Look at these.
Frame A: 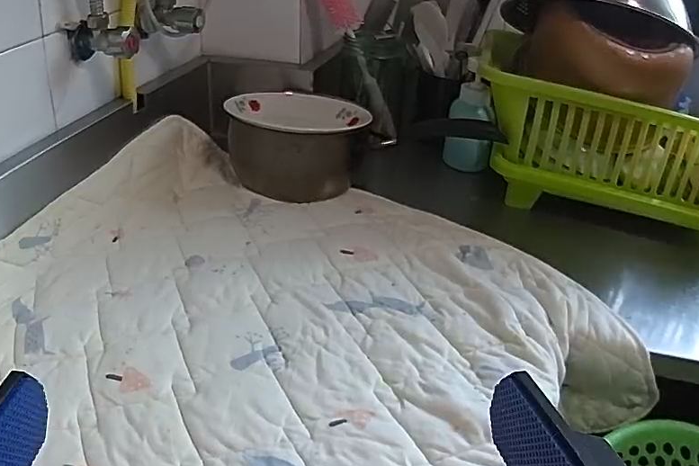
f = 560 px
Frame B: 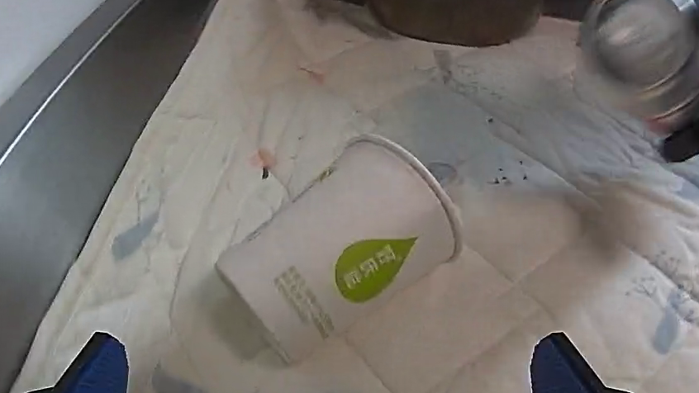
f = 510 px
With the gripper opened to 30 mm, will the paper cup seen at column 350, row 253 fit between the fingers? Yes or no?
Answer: No.
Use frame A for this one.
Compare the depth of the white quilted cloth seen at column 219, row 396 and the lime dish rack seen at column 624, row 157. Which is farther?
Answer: The lime dish rack.
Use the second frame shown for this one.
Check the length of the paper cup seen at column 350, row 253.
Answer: 85 mm.
